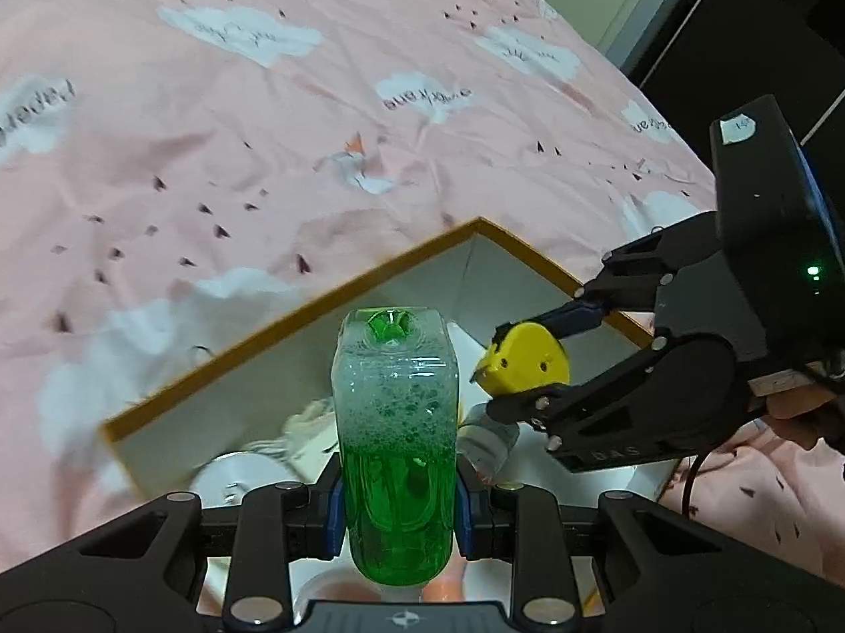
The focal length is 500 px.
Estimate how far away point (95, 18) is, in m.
0.40
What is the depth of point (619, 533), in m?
0.08
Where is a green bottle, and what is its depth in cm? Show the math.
Position in the image: (397, 436)
Edge pixels: (339, 447), (455, 447)
Apparent size = 455 - 339 = 116 px
Real size: about 2.7 cm
Depth = focal length * real size / apparent size = 500 * 2.7 / 116 = 11.6 cm
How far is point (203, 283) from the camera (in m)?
0.32
